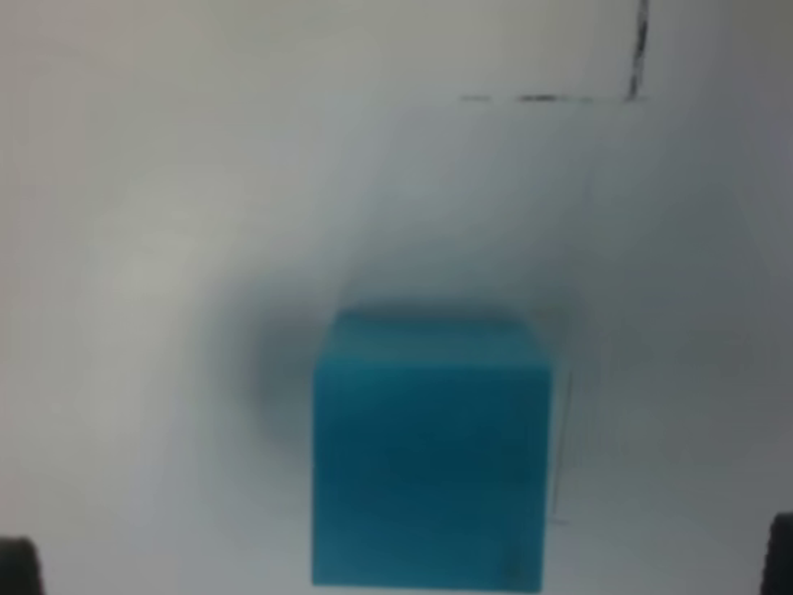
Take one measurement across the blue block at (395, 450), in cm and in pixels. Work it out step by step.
Real span ≈ 3.9 cm
Edge pixels: (314, 447), (546, 457)
Span in the image = sqrt((546 - 314)^2 + (457 - 447)^2) = 232 px
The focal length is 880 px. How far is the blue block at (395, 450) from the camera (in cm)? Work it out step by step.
Distance = focal length * real span / span in the image = 880 * 3.9 / 232 = 14.8 cm
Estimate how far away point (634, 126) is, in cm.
17.5
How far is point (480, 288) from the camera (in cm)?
18.2
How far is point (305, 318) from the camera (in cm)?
18.5
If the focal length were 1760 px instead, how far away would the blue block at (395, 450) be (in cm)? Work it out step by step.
Distance = focal length * real span / span in the image = 1760 * 3.9 / 232 = 29.6 cm
